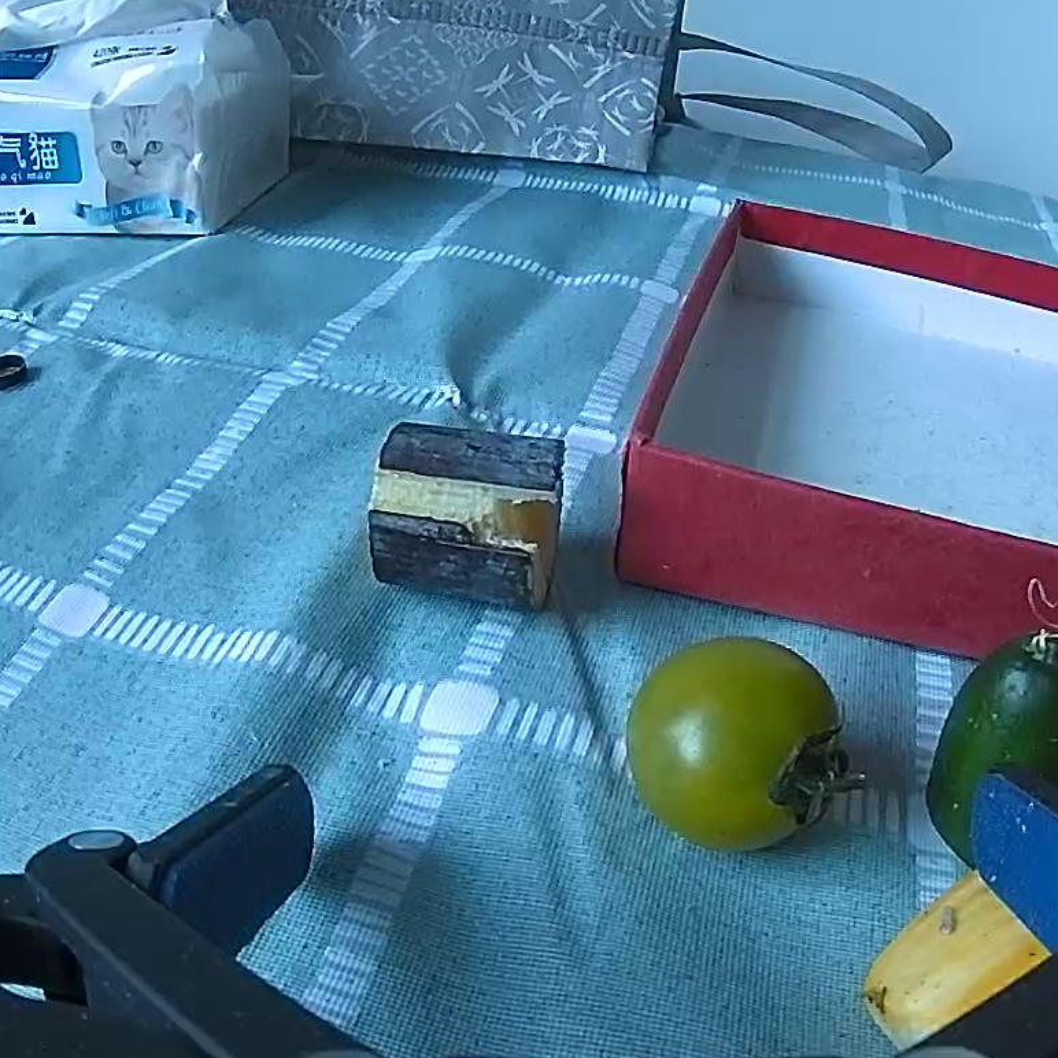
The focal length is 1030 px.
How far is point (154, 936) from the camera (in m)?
0.075
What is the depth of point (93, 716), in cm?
17.0
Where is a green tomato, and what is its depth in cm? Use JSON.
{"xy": [733, 739], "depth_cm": 15.3}
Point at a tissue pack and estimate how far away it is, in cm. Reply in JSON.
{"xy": [107, 130], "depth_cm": 32.6}
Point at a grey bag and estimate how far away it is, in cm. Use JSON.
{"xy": [463, 26], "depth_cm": 43.6}
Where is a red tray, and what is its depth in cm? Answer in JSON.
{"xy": [931, 561], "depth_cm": 19.8}
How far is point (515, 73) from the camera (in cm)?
44.0
